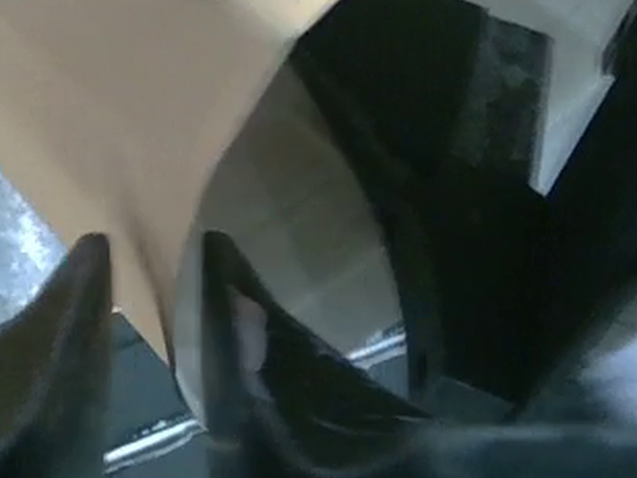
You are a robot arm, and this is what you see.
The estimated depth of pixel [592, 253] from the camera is 13.6 centimetres.
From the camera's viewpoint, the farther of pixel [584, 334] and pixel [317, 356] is pixel [584, 334].
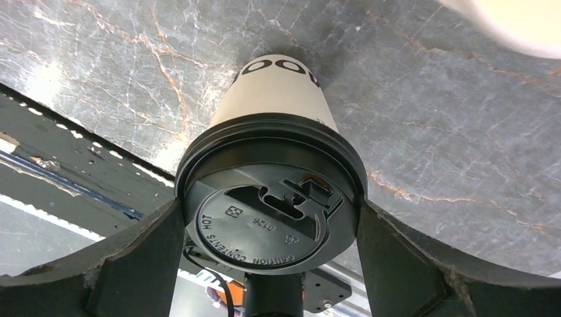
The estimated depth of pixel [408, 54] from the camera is 23.5 centimetres.
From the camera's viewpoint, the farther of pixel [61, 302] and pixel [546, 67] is pixel [546, 67].
